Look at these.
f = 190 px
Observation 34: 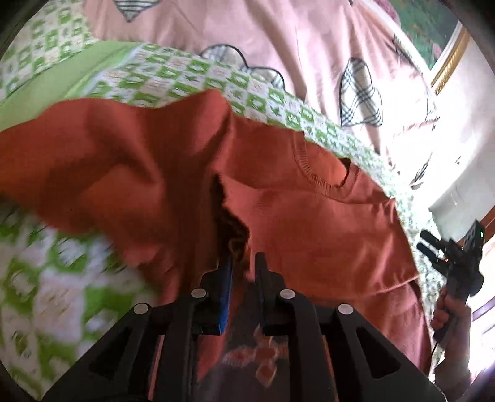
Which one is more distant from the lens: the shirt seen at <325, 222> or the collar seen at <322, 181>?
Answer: The collar.
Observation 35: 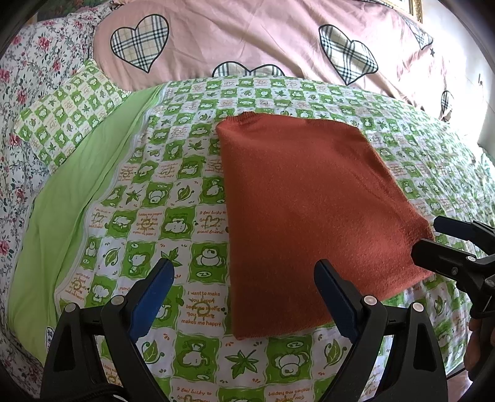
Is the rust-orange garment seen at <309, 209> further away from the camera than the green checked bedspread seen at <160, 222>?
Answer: No.
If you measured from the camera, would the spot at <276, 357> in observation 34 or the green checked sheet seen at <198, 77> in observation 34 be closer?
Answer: The spot at <276, 357> in observation 34.
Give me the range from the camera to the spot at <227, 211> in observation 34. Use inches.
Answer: 5.8 inches.
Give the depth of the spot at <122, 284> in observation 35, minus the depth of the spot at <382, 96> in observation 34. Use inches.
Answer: -7.5 inches.
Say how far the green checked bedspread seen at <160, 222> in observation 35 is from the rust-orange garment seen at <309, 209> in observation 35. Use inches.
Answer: 6.6 inches.
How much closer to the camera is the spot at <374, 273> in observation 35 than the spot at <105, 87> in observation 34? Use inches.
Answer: 1.3 inches.
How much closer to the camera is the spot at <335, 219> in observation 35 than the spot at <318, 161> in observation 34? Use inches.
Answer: 4.7 inches.
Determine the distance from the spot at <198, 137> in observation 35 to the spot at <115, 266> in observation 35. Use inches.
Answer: 9.6 inches.
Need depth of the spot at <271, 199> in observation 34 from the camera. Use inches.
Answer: 8.1 inches.
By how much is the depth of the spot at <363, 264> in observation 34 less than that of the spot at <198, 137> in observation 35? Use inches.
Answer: 3.4 inches.
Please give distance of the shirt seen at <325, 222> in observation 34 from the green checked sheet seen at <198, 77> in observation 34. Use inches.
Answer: 12.0 inches.
